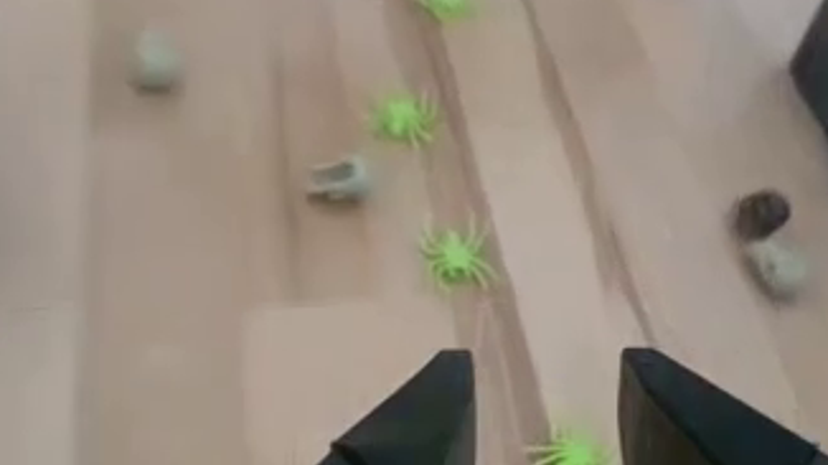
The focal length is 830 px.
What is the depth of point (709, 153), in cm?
35.1
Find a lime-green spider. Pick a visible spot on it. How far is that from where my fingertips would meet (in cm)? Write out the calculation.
Where the fingertips would meet: at (540, 377), depth: about 10.9 cm
Lime-green spider: at (407, 113), depth: about 32.2 cm
Forward = object depth - fingertip depth = 32.2 - 10.9 = 21.3 cm
Right of the fingertips: about -3.1 cm
Down from the fingertips: about -6.7 cm
Straight-line distance = sqrt(forward^2 + right^2 + down^2) = sqrt(21.3^2 + (-3.1)^2 + (-6.7)^2) = 22.5 cm
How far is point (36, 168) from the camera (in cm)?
27.5
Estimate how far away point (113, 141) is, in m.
0.287
